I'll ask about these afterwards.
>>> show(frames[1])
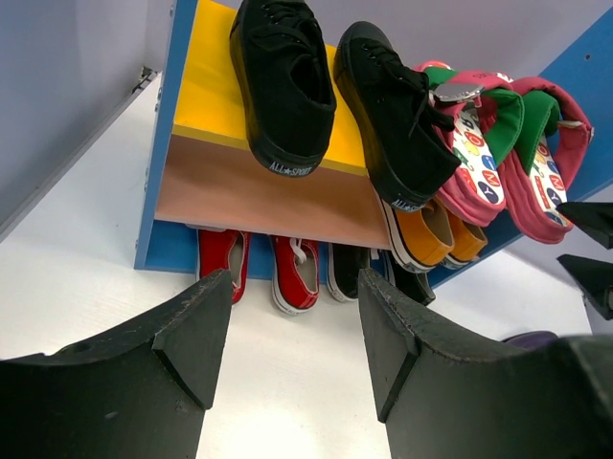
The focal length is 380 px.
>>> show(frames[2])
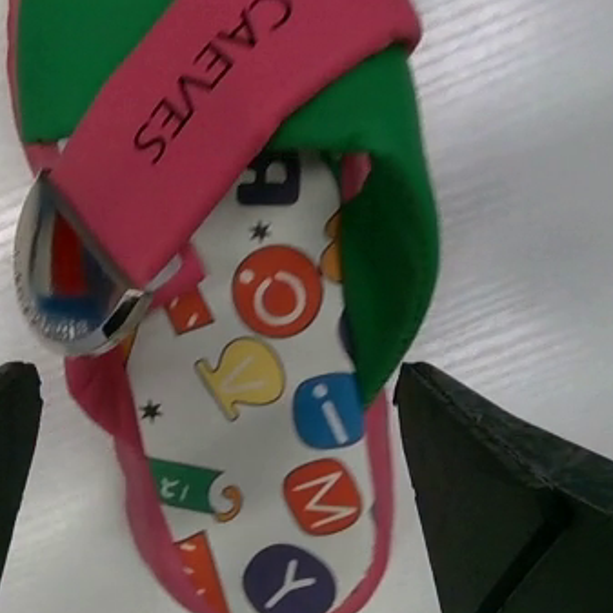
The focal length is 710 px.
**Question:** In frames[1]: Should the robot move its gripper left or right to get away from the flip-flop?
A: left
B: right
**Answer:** A

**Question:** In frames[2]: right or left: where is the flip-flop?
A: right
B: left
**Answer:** B

